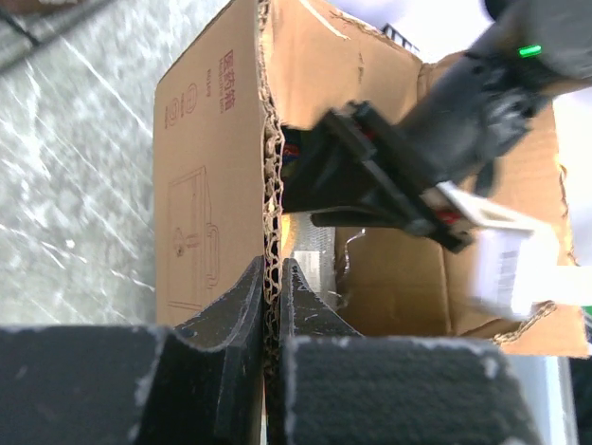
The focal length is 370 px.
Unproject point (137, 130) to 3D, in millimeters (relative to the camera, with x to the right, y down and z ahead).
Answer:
(-174, -101, 403)

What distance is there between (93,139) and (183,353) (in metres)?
0.402

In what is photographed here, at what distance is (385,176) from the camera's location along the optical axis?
21.3 cm

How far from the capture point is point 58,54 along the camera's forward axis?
1.249 ft

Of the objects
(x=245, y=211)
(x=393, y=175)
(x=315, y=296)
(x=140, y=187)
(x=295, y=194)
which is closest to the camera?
(x=315, y=296)

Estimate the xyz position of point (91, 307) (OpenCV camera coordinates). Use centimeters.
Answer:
(-18.5, 7.7, 33.1)

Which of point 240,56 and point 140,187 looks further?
point 140,187

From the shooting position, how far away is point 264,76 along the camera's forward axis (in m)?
0.163

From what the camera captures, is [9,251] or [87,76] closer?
[9,251]

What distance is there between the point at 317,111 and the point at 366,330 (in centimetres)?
23.2

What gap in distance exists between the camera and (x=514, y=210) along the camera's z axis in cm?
28.6

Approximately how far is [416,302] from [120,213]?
298 millimetres

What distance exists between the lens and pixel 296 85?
0.236 metres

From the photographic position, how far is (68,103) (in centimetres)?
37.2

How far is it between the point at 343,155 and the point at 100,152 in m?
0.269

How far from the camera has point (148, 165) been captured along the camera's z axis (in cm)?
39.8

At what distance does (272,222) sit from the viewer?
14.2cm

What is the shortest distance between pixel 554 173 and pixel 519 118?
94 millimetres

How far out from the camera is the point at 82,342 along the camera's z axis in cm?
3.3

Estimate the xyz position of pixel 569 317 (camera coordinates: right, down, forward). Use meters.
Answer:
(0.190, 0.066, 0.257)

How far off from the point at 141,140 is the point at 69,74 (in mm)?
97

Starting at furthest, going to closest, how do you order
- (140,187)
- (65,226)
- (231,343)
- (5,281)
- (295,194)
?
(140,187), (65,226), (5,281), (295,194), (231,343)

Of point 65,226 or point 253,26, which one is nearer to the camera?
point 253,26
